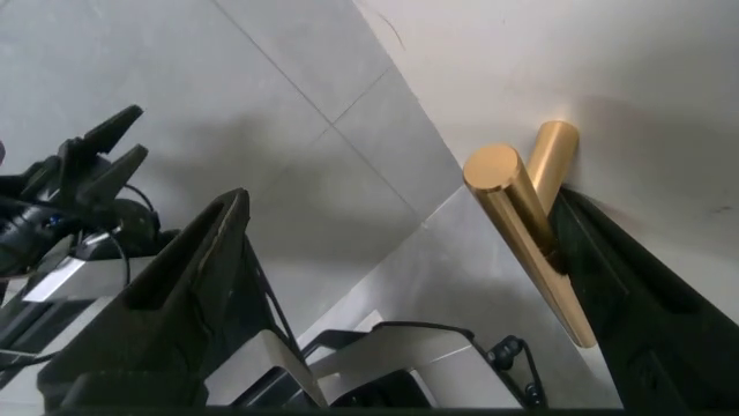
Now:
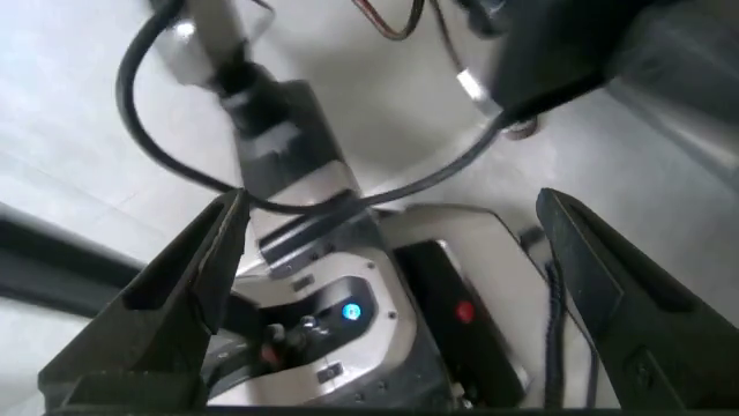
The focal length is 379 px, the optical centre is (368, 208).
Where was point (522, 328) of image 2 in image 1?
out of view
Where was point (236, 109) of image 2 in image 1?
hidden
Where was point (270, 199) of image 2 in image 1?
hidden
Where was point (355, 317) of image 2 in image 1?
out of view
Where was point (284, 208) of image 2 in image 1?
hidden
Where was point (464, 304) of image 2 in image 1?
out of view
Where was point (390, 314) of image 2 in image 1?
out of view
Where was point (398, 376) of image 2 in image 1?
out of view
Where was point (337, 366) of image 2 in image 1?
out of view
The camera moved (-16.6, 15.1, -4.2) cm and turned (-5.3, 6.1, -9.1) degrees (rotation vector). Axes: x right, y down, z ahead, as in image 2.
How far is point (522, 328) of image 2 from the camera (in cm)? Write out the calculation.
In image 1: out of view, so can't triangulate
Estimated depth ≈ 57.7 cm
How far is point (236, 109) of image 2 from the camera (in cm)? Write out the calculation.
In image 1: hidden, so can't triangulate
Estimated depth ≈ 52.6 cm
